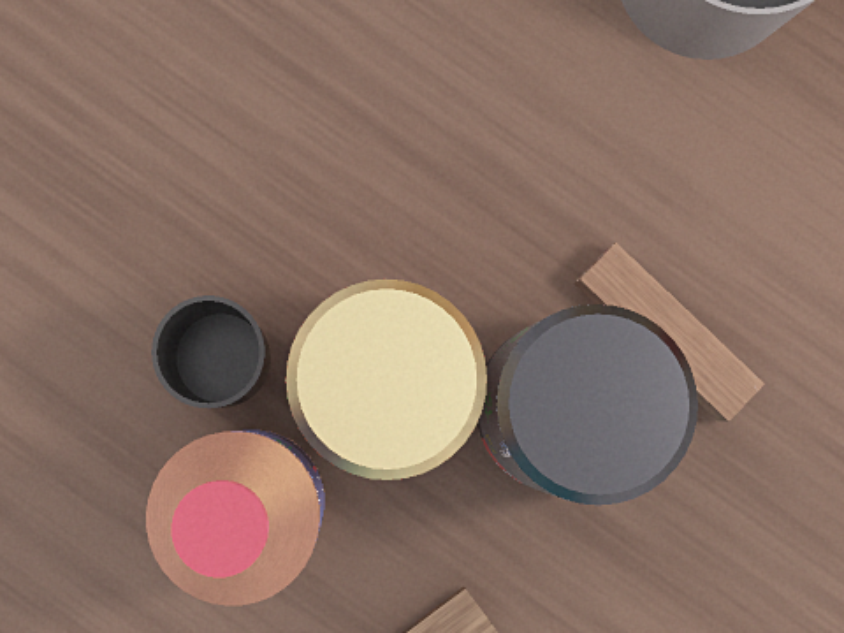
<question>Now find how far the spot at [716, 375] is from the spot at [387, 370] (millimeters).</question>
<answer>167 millimetres.</answer>
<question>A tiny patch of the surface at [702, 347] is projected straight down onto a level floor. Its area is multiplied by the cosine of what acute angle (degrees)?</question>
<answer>0°.</answer>
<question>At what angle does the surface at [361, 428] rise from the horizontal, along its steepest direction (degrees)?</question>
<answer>0°.</answer>
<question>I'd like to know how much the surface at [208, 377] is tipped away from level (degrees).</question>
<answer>0°.</answer>
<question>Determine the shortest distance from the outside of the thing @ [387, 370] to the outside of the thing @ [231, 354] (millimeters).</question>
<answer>11 millimetres.</answer>
